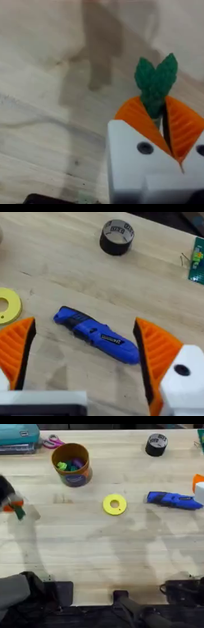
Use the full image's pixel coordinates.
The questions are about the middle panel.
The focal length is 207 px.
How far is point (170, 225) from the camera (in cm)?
191.4
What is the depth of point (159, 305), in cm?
52.1
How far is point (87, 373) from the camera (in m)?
0.441
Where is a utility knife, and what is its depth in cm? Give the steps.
Pixel: (96, 335)
Edge pixels: (93, 345), (105, 324)
Size in pixels = sqrt((105 - 93)^2 + (345 - 324)^2) = 24 px
Real size: about 5.2 cm
Distance from the camera = focal length * real size / size in pixels = 207 * 5.2 / 24 = 44.9 cm
